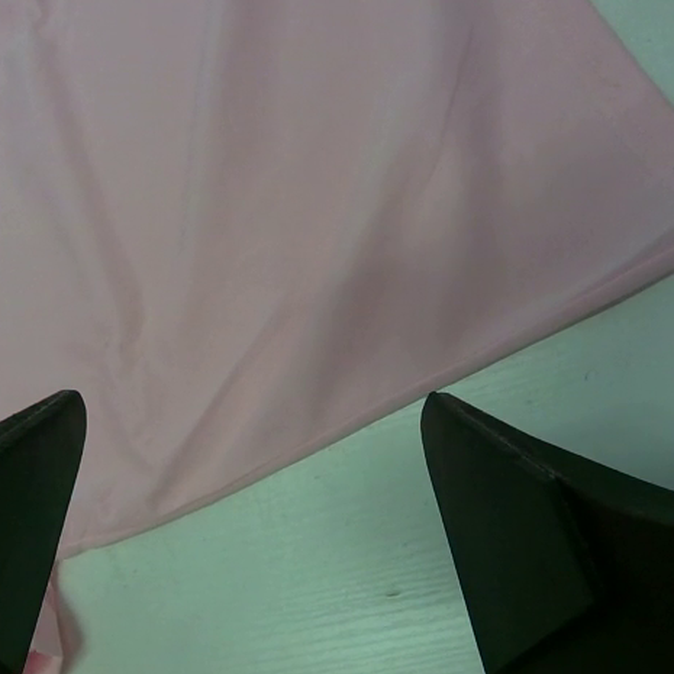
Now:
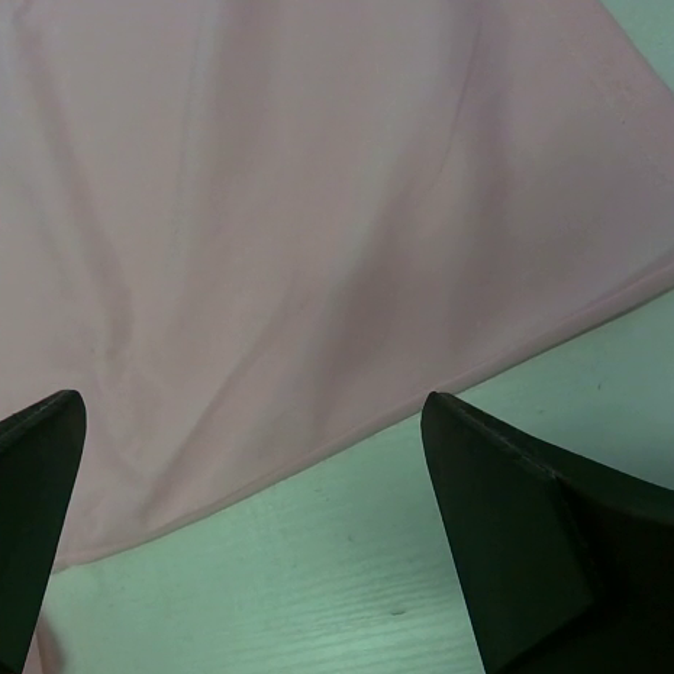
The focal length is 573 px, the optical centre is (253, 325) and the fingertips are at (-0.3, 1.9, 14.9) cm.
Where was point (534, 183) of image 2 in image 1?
[525, 182]
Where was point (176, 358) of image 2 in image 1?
[183, 352]
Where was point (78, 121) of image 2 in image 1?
[93, 126]
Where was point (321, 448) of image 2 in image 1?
[320, 436]
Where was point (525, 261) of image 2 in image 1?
[516, 257]
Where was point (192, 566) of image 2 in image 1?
[199, 549]
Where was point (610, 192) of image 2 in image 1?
[598, 188]
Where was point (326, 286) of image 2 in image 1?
[325, 282]
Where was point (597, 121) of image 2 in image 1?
[586, 118]
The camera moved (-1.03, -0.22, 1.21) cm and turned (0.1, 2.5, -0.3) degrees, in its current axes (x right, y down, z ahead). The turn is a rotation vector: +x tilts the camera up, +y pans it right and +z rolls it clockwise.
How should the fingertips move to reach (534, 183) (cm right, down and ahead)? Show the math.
Same point in image 1: (525, 182)
Lens distortion: small
Without the rotation = (525, 182) rotated by (-0.1, -2.5, 0.3) degrees = (496, 187)
Shift in x = 496 - 534 = -38 px
Pixels from centre = 496 - 253 = 243 px
Depth = (focal length · move right - pixels from centre · move ahead) / shift = (573 · (-1.03) - 243 · 1.21) / (-38) = (-590.19 - 294.03) / (-38) = -884.22 / (-38) = 23.3 cm
Right of the camera = (x - centre x) · depth / focal length = (534 - 253) · 23.3 / 573 = 11.4 cm
Down from the camera = (y - centre y) · depth / focal length = (183 - 325) · 23.3 / 573 = -5.8 cm
From the fingertips = (right, down, depth) - fingertips = (11.4, -5.8, 23.3) - (-0.3, 1.9, 14.9) = (11.7, -7.7, 8.4) cm
Between the fingers? no
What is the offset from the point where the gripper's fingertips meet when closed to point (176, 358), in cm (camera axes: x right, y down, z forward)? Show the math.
Same point in image 1: (183, 352)
Lens distortion: small, but there's too little parallax to triangulate reliably
Depth ≈ 28.7 cm
Right of the camera = (x - centre x) · depth / focal length = (176 - 253) · 28.7 / 573 = -3.9 cm
Down from the camera = (y - centre y) · depth / focal length = (358 - 325) · 28.7 / 573 = 1.7 cm
From the fingertips = (right, down, depth) - fingertips = (-3.9, 1.7, 28.7) - (-0.3, 1.9, 14.9) = (-3.6, -0.2, 13.8) cm
Between the fingers? no
